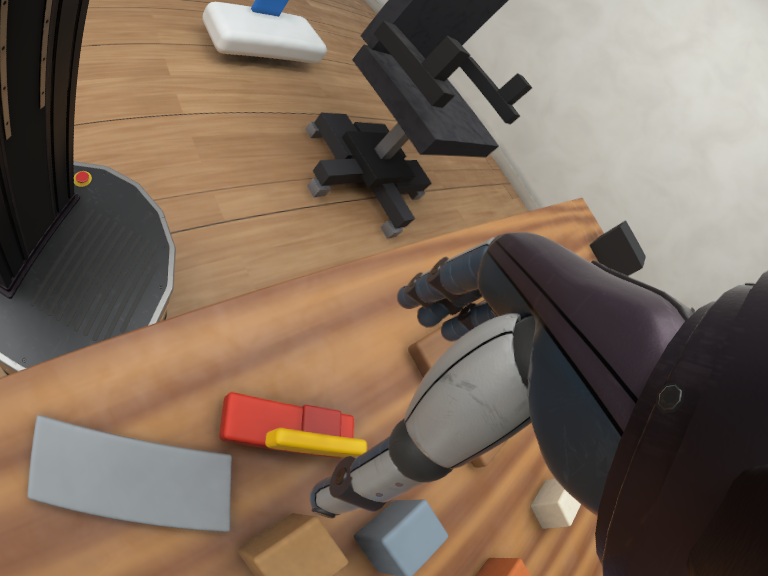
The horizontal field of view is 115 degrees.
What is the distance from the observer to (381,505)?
4.04 inches

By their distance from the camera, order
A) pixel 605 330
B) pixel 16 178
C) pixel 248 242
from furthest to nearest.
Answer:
pixel 248 242 → pixel 16 178 → pixel 605 330

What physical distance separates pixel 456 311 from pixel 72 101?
0.694m

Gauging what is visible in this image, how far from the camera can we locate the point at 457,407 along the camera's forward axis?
0.252 feet

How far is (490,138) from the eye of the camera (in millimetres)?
1437

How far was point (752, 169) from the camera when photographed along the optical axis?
1.555 metres

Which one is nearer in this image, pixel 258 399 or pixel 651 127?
pixel 258 399

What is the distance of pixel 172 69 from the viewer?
1.278m

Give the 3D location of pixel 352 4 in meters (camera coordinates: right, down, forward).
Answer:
(-0.286, -2.576, 2.821)

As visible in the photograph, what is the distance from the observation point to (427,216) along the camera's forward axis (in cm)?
184.4

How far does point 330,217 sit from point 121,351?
127.7cm

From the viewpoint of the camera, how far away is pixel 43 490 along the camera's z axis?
0.439ft

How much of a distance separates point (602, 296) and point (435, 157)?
228.8cm

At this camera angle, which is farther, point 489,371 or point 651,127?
point 651,127

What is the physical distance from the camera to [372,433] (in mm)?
296

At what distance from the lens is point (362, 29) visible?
2.607m

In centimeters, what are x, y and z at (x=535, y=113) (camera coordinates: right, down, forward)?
(112.2, -129.2, 249.1)

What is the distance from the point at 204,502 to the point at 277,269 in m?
1.051

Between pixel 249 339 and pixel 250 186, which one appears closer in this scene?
pixel 249 339

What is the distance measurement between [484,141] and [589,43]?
5.565 ft

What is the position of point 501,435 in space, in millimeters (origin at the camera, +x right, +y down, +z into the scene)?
(25, 32, 76)

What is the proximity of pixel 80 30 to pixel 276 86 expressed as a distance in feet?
4.639

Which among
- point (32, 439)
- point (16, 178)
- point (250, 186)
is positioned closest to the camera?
point (32, 439)
